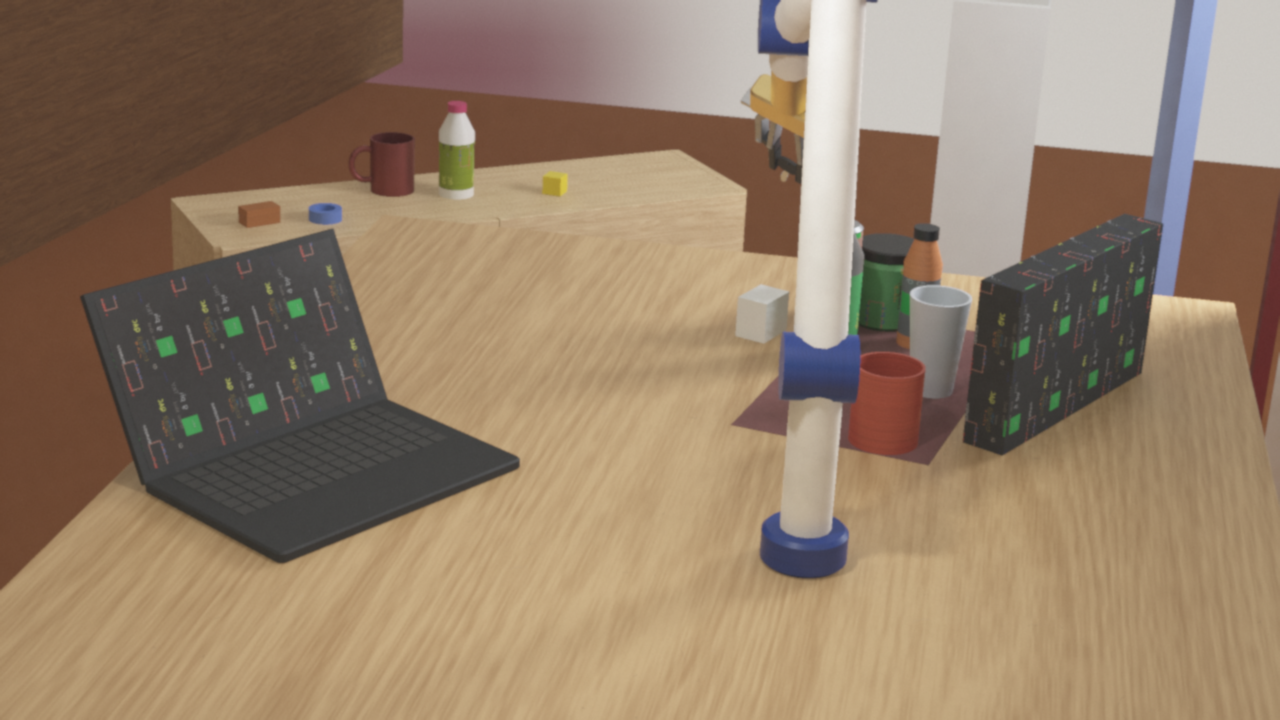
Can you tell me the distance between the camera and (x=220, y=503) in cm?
196.5

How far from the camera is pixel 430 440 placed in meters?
2.121

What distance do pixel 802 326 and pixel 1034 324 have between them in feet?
1.331

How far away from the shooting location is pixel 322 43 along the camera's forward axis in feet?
22.253

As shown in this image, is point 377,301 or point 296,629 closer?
point 296,629

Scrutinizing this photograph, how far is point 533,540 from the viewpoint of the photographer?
1950 millimetres

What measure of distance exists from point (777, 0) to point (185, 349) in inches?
26.82

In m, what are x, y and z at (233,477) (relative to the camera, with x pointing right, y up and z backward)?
(-0.397, -0.115, -2.017)

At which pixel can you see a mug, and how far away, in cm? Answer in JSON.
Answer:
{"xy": [887, 404], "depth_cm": 214.6}

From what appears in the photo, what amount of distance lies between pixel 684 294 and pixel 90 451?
2066 millimetres

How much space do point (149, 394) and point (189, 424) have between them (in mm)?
52

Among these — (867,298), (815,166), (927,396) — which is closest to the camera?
(815,166)

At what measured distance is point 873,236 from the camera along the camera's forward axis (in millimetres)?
2524

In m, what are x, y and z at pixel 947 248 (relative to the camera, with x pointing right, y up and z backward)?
(0.597, 0.217, -4.014)

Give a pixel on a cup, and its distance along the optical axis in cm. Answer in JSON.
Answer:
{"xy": [938, 334], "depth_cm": 228.0}

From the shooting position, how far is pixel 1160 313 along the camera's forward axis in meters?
2.610

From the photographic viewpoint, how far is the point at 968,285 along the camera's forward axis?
2.675 metres

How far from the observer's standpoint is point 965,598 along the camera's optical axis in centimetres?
188.2

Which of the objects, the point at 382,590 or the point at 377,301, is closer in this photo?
the point at 382,590
